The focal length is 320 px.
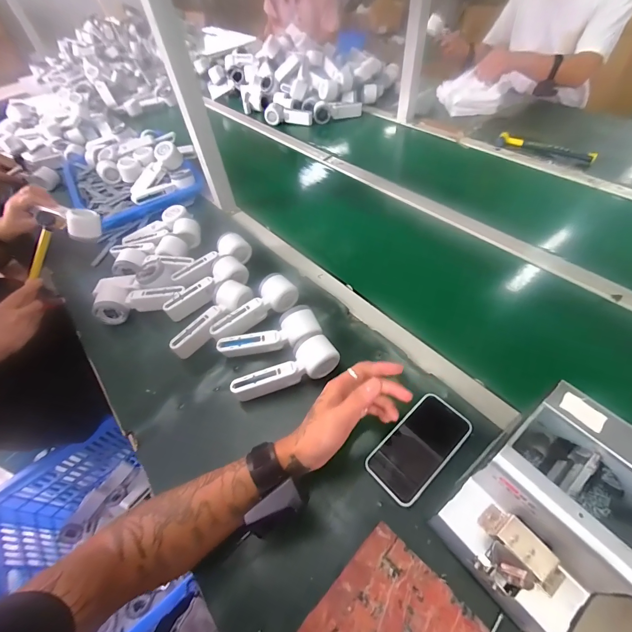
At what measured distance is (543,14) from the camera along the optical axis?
1129 millimetres

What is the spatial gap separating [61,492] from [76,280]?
59.3 cm

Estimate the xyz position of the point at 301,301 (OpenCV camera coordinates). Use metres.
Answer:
(-0.028, -0.028, 0.605)

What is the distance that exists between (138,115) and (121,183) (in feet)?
1.946

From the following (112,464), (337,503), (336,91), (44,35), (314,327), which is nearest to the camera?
(337,503)

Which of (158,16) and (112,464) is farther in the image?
(112,464)

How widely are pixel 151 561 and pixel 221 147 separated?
58.25 inches

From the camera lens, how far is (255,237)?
29.52 inches

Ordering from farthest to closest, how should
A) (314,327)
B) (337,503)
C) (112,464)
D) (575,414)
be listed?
(112,464) > (314,327) > (337,503) > (575,414)

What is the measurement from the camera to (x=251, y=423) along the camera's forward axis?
0.512 m

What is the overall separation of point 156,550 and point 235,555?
0.314ft

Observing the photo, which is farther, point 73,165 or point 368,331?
point 73,165

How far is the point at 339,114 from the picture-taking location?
111.7 centimetres

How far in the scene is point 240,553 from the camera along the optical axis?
0.389 metres

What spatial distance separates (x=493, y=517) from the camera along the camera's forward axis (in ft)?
1.048

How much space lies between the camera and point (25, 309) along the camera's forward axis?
22.01 inches

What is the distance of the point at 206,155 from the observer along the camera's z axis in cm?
73.7

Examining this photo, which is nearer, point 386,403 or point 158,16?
point 386,403

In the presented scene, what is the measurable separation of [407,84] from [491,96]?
0.262 m

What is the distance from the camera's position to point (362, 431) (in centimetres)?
47.0

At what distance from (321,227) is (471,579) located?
63.7cm

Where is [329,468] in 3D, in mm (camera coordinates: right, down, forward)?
(19, 207, 442)

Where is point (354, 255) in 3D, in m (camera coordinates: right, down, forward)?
(0.084, -0.132, 0.703)
